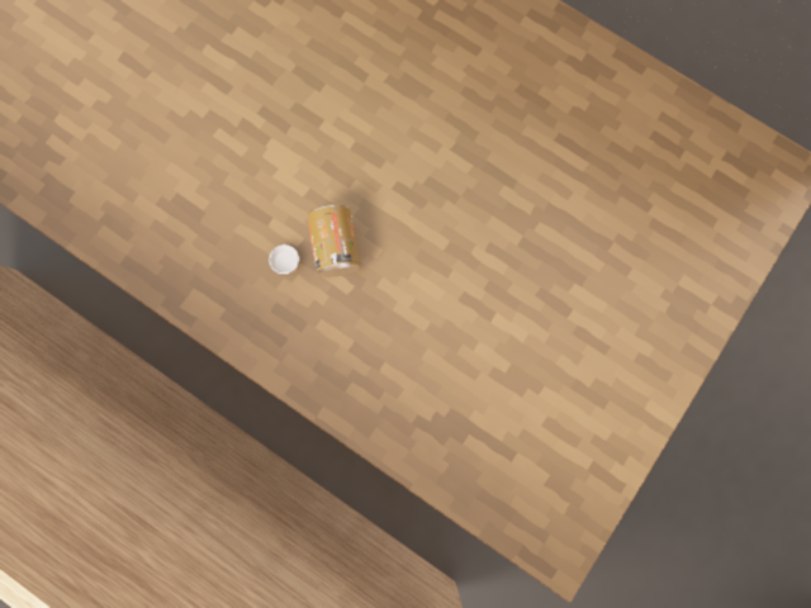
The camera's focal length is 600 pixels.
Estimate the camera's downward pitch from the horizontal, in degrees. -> 82
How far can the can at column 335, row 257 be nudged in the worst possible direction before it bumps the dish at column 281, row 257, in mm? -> 32
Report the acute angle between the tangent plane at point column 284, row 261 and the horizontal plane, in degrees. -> 0
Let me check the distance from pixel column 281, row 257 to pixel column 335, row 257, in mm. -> 126
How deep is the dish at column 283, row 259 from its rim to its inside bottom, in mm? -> 16
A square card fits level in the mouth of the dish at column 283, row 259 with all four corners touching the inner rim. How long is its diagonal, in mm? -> 48
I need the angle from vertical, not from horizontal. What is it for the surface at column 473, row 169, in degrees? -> 90
